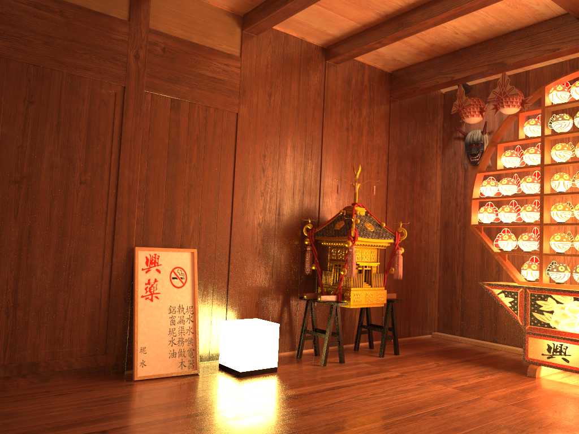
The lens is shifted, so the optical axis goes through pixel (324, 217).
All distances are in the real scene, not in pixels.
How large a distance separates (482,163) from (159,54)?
103 inches

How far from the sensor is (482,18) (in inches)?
142

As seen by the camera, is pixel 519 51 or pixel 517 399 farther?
pixel 519 51

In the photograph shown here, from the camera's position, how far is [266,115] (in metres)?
3.82

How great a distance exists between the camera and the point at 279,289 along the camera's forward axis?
3.86 m

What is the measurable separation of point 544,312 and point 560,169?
1.39 meters

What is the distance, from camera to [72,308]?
9.60 feet

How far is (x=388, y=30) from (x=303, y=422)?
274cm

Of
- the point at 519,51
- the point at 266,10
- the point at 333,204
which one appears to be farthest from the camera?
the point at 333,204

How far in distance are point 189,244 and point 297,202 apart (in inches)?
38.2

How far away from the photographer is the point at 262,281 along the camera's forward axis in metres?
3.76

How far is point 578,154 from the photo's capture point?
3545mm

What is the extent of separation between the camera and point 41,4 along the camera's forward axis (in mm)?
2848

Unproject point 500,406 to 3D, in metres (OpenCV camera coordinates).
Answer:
(0.97, 1.05, 2.76)

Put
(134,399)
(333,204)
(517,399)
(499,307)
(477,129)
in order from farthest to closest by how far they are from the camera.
1. (477,129)
2. (499,307)
3. (333,204)
4. (517,399)
5. (134,399)

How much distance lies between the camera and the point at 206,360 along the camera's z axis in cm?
346

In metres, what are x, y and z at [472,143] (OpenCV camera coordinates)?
(1.43, -0.71, 4.82)

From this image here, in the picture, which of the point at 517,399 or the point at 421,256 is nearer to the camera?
the point at 517,399

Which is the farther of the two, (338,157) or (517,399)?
(338,157)

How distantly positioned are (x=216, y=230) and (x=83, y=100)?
1.17m

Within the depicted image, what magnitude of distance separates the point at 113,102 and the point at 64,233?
2.81ft

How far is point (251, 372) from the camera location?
10.4 ft

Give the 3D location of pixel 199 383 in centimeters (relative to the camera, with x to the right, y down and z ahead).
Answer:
(-74, 98, 295)
